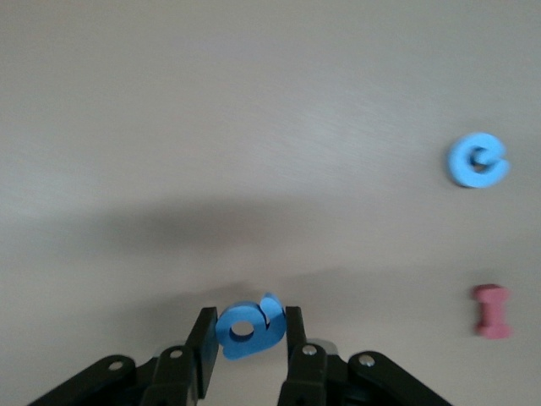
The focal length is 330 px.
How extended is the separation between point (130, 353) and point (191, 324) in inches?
1.70

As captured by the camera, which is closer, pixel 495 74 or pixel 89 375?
pixel 89 375

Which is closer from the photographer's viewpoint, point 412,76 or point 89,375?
point 89,375

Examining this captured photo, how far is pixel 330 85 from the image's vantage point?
194mm

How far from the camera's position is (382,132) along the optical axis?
0.644ft

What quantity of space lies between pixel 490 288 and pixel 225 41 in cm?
21.9

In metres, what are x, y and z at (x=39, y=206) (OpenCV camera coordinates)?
(-0.142, 0.001, 0.198)

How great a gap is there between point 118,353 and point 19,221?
0.335ft

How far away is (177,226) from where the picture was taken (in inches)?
7.85

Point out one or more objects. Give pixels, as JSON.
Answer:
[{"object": "blue letter", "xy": [248, 327]}]

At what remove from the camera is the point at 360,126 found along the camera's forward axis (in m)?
0.196

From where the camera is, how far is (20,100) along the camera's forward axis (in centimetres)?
19.3

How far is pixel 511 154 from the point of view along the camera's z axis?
0.648ft

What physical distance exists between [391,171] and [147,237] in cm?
15.4

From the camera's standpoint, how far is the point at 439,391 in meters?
0.208

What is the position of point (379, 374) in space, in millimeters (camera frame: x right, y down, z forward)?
(33, 53, 101)

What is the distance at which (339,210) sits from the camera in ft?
0.654
